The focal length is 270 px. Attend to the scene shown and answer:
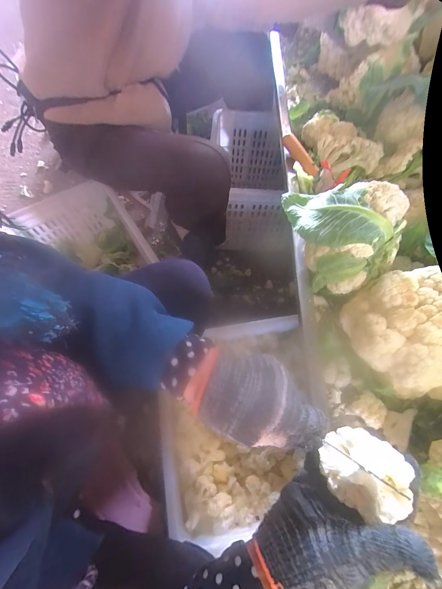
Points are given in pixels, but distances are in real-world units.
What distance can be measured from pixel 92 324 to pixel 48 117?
26.16 inches

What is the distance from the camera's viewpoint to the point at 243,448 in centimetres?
51.8

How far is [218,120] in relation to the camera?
0.860 metres

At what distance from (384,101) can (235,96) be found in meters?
0.457

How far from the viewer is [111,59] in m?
0.523

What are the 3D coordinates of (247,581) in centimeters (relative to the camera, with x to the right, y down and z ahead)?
(2.1, 22.9, 21.4)

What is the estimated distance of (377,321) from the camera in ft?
1.134

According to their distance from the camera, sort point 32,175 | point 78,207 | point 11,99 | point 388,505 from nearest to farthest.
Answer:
1. point 388,505
2. point 78,207
3. point 32,175
4. point 11,99

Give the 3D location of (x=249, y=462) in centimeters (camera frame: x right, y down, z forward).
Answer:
(5.5, 32.2, 51.5)

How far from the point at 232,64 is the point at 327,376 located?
81.6 centimetres

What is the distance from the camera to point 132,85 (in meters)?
0.587

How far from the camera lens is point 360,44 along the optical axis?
558 millimetres

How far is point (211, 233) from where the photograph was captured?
82.4 cm

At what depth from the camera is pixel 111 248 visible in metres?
0.796

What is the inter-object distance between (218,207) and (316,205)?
0.343 metres

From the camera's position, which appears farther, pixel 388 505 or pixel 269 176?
pixel 269 176

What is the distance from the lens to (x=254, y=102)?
34.58 inches

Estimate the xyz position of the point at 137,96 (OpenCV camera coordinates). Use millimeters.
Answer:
(-181, -430, 585)

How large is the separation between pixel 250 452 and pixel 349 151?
0.599m

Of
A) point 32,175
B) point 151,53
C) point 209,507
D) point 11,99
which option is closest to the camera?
point 209,507

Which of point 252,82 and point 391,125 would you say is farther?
point 252,82

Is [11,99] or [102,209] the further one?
[11,99]

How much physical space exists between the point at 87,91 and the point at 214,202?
0.379m
